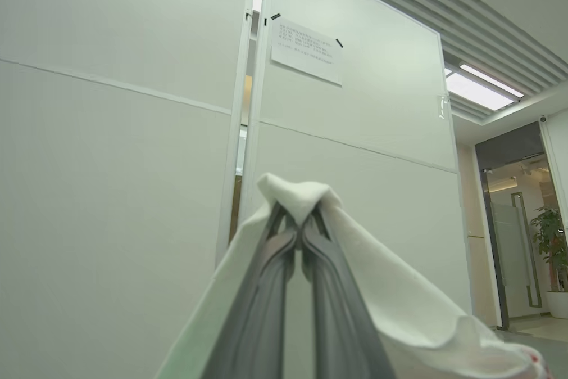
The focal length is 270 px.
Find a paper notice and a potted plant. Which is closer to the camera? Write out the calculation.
Paper notice: at (306, 51), depth ≈ 102.3 cm
Potted plant: at (550, 233), depth ≈ 346.4 cm
Compare the depths: 102.3 < 346.4
Answer: paper notice
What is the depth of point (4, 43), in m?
0.630
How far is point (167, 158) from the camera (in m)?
0.734
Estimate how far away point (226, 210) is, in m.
0.768
